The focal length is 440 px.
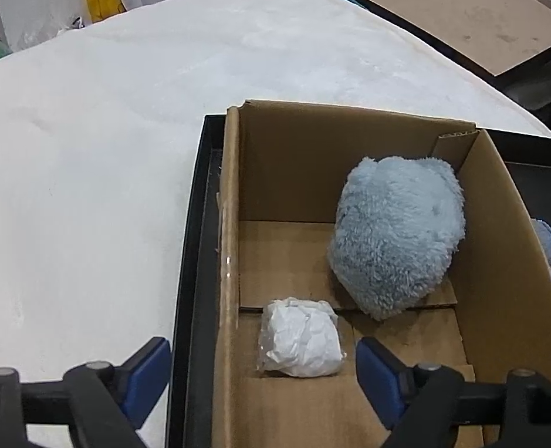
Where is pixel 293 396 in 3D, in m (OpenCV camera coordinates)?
(0.010, 0.090, 0.217)

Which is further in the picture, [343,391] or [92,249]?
[92,249]

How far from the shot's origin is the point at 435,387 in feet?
0.282

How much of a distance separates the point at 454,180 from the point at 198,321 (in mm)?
172

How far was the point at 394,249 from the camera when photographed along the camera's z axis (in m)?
0.205

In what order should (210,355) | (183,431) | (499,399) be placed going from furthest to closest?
1. (210,355)
2. (183,431)
3. (499,399)

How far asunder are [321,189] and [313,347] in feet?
0.335

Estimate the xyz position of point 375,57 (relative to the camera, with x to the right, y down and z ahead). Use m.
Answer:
(0.117, -0.194, 0.476)

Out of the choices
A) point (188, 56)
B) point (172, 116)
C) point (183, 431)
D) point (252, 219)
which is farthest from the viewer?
point (188, 56)

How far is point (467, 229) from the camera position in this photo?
25.1 centimetres

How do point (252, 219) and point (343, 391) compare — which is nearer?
point (343, 391)

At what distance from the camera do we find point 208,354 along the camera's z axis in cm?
23.9

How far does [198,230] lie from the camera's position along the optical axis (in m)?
0.280

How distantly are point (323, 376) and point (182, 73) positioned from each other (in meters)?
0.351

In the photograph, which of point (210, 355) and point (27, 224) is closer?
point (210, 355)

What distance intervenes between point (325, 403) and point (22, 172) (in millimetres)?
315

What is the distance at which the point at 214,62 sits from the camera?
45.9 centimetres

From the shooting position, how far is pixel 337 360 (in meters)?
0.215

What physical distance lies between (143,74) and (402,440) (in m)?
0.457

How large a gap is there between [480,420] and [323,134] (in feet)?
0.601

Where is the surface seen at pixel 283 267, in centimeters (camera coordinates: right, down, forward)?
(0.5, 2.7, 27.1)

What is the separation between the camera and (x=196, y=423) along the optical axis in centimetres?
21.3

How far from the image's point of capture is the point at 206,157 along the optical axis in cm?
32.5
